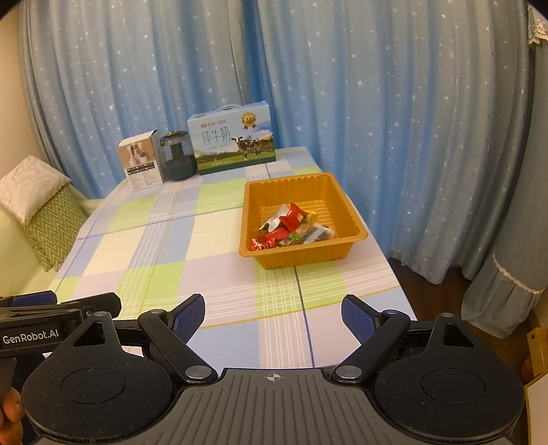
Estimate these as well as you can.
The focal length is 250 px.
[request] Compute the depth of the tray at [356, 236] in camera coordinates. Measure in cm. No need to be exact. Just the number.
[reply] 41
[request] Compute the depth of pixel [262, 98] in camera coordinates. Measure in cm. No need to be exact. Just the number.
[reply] 96
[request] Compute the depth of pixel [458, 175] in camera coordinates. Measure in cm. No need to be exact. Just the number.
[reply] 89
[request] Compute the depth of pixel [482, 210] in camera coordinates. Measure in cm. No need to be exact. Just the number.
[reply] 98
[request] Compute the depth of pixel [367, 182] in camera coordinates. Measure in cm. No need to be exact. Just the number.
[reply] 105
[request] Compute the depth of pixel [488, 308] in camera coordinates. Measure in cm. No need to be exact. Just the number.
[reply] 89
